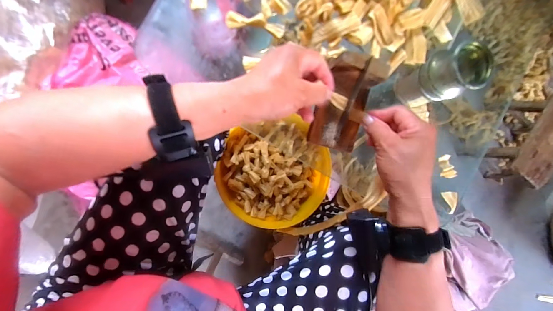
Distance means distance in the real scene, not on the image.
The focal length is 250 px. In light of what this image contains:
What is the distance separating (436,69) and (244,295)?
1.562 ft

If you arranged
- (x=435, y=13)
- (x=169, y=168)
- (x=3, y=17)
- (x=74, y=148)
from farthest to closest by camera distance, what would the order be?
1. (x=3, y=17)
2. (x=435, y=13)
3. (x=169, y=168)
4. (x=74, y=148)

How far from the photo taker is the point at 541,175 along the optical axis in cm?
69.2

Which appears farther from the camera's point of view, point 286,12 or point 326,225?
point 326,225

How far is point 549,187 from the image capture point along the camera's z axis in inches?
35.88

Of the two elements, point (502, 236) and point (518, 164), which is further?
point (502, 236)

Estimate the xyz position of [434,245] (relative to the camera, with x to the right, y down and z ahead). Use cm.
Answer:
(16.3, 9.3, 26.0)

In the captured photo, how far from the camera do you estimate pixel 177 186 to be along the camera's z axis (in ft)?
0.975

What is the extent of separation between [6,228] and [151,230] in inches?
5.67

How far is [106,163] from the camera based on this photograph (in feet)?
0.708

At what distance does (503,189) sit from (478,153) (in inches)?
6.65

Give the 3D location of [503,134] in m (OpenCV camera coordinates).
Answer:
(0.789, -0.072, 0.874)

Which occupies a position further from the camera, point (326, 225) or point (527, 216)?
point (527, 216)

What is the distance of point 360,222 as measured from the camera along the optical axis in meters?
0.301

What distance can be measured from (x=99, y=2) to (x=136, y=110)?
0.627 meters

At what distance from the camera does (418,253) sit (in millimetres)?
258

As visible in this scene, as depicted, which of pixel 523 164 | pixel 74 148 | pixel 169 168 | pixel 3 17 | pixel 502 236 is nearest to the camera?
pixel 74 148

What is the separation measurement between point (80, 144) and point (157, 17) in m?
0.188

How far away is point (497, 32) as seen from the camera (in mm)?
851

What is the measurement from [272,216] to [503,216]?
0.878 m

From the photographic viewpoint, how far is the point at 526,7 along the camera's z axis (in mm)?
830

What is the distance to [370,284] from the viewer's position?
0.326m

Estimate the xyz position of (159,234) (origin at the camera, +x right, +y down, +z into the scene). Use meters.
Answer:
(-0.143, 0.096, 0.306)
